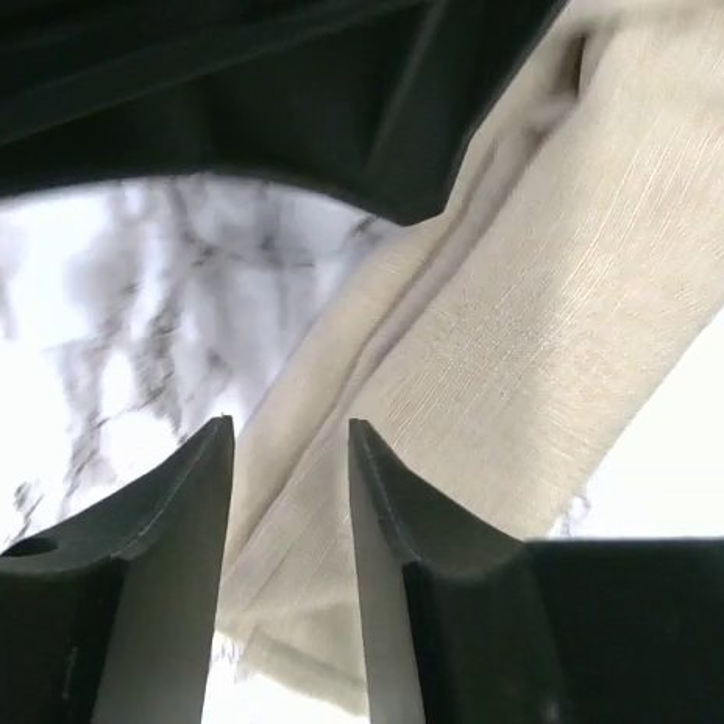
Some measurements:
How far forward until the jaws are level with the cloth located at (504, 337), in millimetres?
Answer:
32 mm
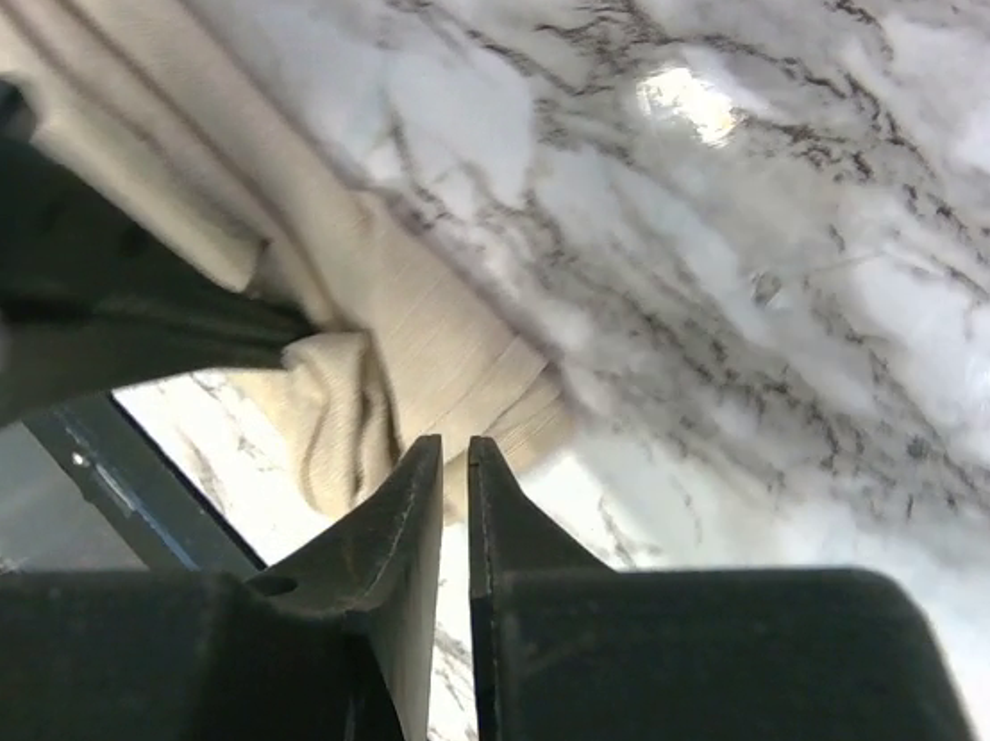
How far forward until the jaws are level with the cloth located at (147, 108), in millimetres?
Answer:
105 mm
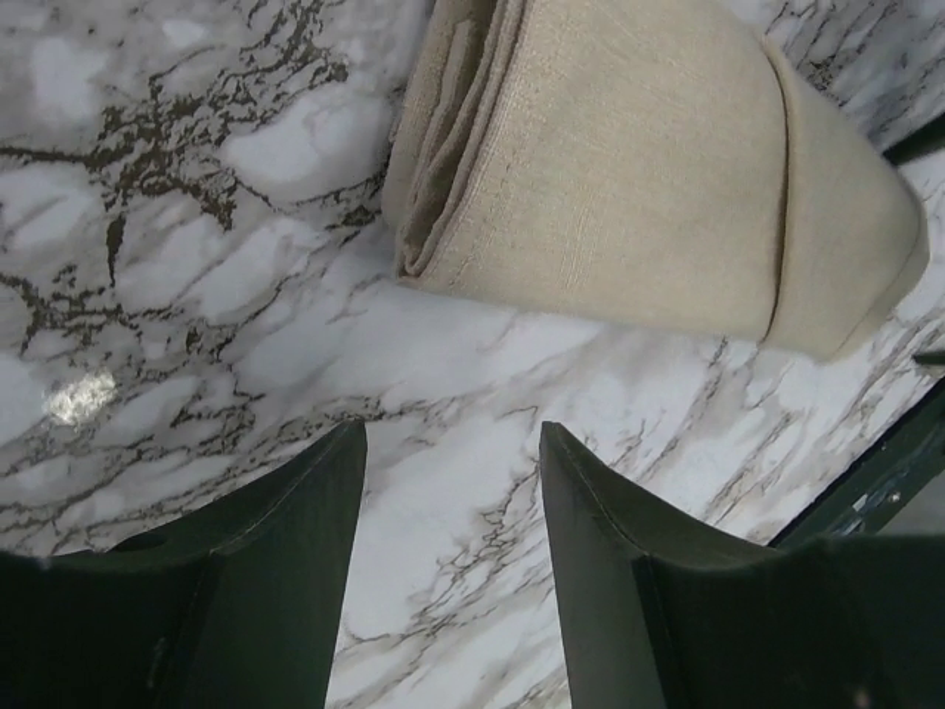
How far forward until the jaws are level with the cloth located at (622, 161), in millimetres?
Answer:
45 mm
